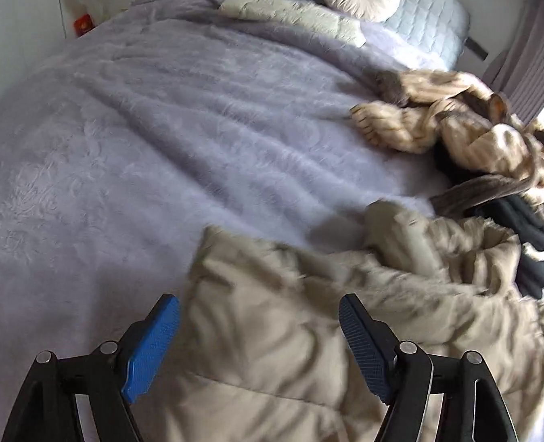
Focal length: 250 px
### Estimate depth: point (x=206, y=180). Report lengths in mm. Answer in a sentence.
The camera is 272 mm from point (x=206, y=180).

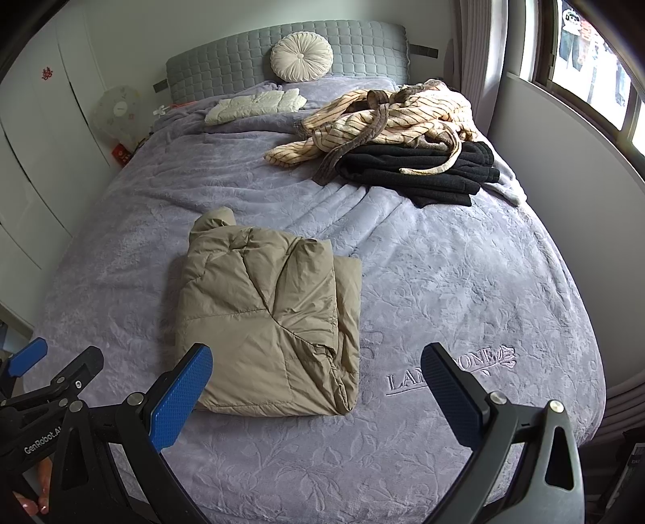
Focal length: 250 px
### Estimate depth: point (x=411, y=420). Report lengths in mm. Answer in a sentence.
The camera is 296 mm from point (x=411, y=420).

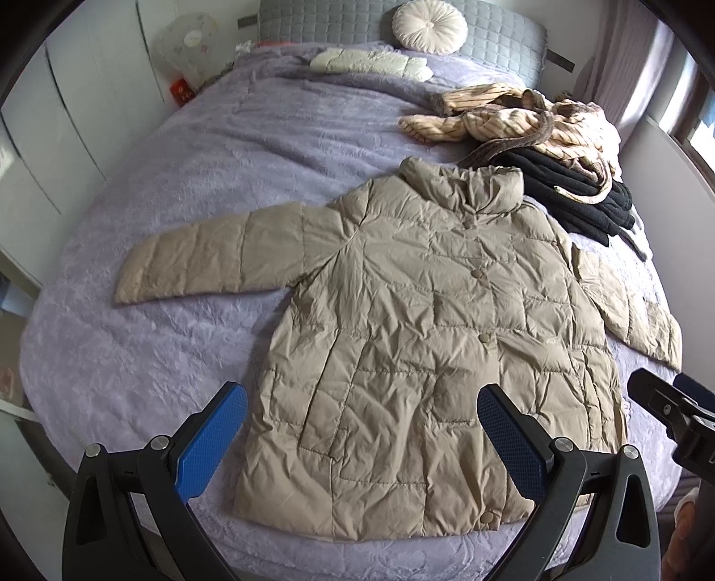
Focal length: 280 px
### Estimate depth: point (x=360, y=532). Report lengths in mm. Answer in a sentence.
The camera is 182 mm from point (x=360, y=532).

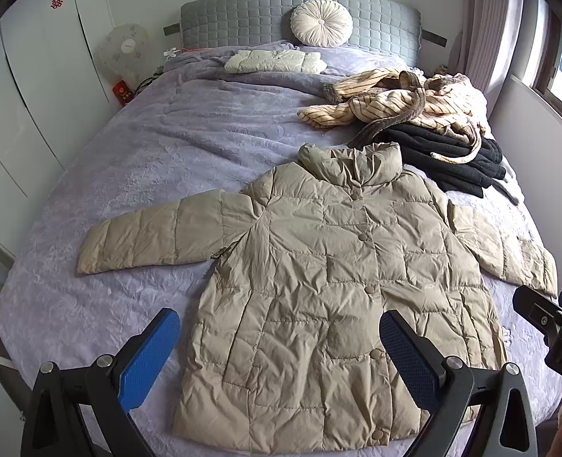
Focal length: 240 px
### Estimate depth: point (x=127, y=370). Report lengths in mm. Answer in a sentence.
The camera is 56 mm from point (x=127, y=370).

